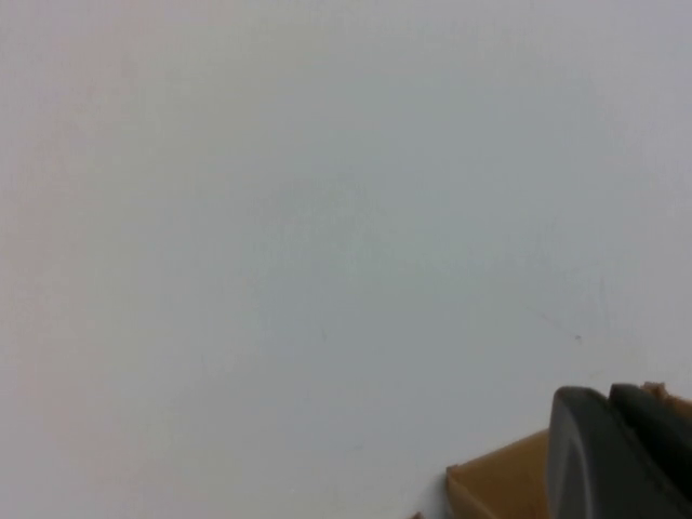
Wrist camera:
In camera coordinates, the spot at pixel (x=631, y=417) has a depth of 4 in.
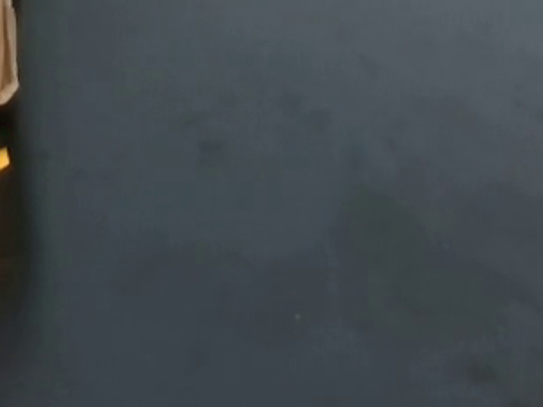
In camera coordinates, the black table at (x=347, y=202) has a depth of 19 in.
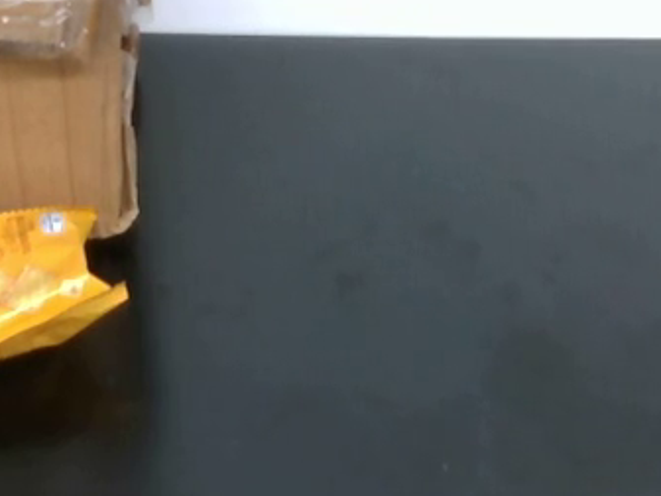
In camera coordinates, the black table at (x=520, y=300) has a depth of 19 in.
